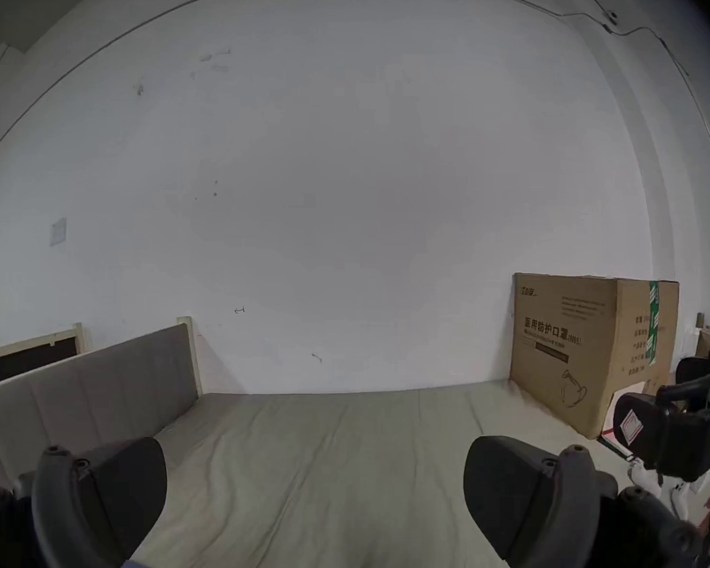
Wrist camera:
[request] The point at <447, 220> is how far from the camera?
A: 515.1 centimeters
B: 113.0 centimeters
C: 1099.9 centimeters
D: 241.3 centimeters
[reply] B
[request] Find the distance between the point at <342, 244> and the camera.
A: 55.7 centimeters
B: 13.8 centimeters
C: 112.1 centimeters
D: 27.7 centimeters
[reply] C
[request] How far back from the lens is the point at <227, 304>?
A: 111.4 centimeters
B: 51.6 centimeters
C: 23.9 centimeters
D: 11.1 centimeters
[reply] A
